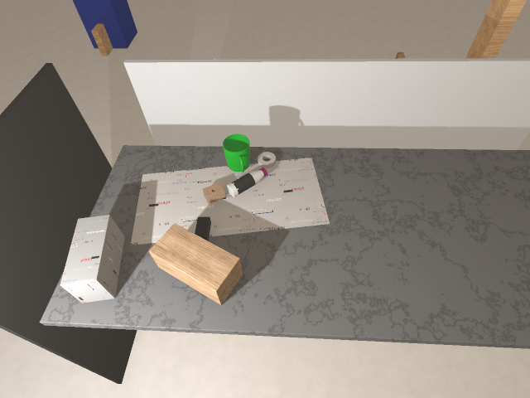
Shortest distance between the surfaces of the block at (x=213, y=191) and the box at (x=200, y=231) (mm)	75
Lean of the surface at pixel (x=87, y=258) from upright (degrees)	90
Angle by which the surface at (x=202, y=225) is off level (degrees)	0
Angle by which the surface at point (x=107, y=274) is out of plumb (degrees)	0
